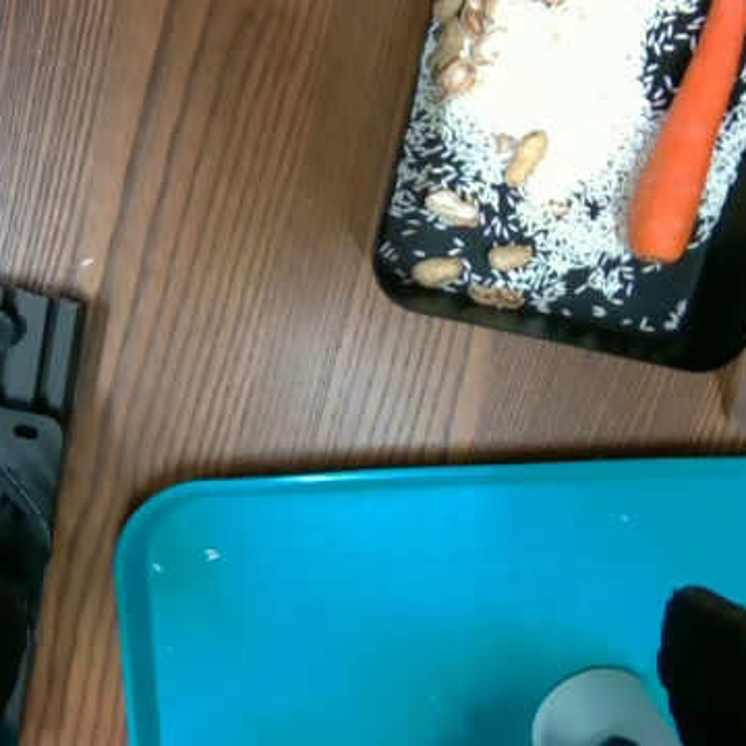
What's the gripper-frame vertical offset between the gripper's line and the orange carrot at pixel (666, 199) (centimetres)? Answer: up 0.9
Would you say the teal tray at pixel (367, 608) is less than 23 centimeters from the gripper's fingertips? Yes or no? Answer: No
The orange carrot at pixel (666, 199) — how far ahead of the fingertips along the approach axis (centimetres)? Leave out the unit. Answer: 24.4
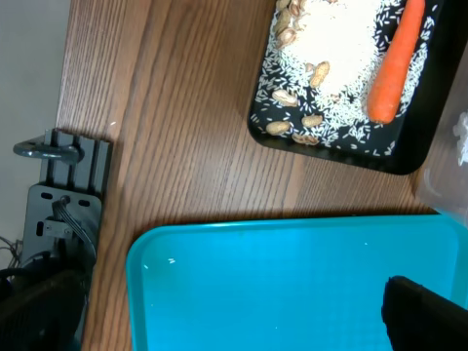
What's the gripper-frame vertical offset between the gripper's line and the orange carrot at pixel (385, 94) (centimetres)? Answer: up 0.9
Would you say the teal tray at pixel (262, 286) is less than 20 centimeters from the gripper's fingertips? Yes or no? Answer: No
The orange carrot at pixel (385, 94) — how far ahead of the fingertips along the approach axis (centimetres)? Leave out the unit. Answer: 24.4
